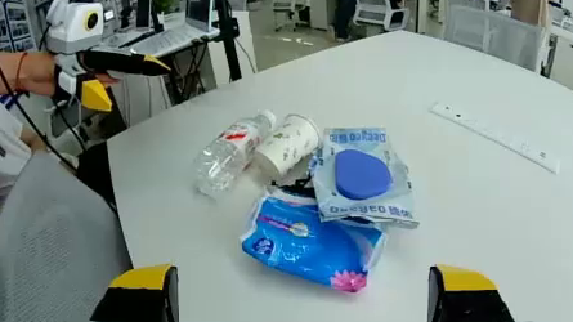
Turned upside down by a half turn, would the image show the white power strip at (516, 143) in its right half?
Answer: no
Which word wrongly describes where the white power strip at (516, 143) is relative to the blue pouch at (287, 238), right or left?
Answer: left
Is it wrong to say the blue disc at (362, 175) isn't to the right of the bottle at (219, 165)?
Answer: yes
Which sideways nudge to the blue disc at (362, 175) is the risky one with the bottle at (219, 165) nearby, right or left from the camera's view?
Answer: left
